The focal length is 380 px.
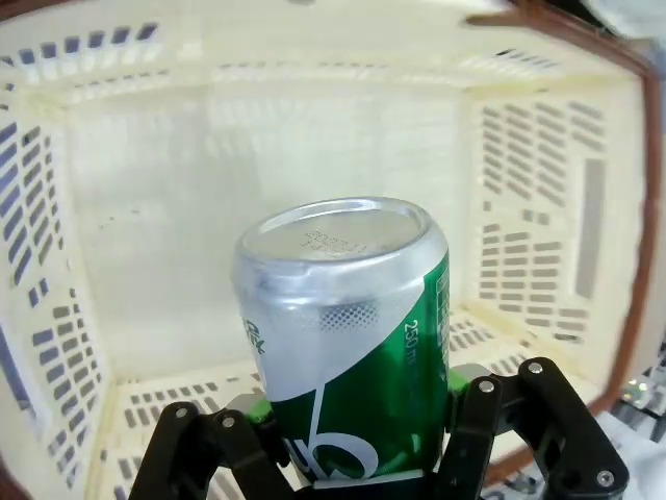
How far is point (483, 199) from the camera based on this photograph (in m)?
0.350

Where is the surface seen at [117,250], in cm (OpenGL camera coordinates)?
(-17.3, 0.4, -26.7)

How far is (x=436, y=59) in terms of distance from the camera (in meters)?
0.214

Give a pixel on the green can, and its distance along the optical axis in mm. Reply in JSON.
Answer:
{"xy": [348, 343], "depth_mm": 86}

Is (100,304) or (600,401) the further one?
(100,304)

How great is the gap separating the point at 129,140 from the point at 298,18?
7.28 inches

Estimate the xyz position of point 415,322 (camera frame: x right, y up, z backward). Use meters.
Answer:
(0.020, -0.016, -0.089)

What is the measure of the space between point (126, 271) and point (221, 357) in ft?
0.368

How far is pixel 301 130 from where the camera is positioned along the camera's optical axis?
296 mm

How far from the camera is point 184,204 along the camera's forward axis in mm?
279

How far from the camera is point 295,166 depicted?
0.302 metres

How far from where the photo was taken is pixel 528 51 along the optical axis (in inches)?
6.52

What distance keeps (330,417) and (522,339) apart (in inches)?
11.50

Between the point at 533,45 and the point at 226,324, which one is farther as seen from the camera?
the point at 226,324

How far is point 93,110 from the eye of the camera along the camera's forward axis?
233mm

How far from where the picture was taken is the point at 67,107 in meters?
0.220

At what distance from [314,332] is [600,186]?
0.809 feet

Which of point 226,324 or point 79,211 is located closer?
point 79,211
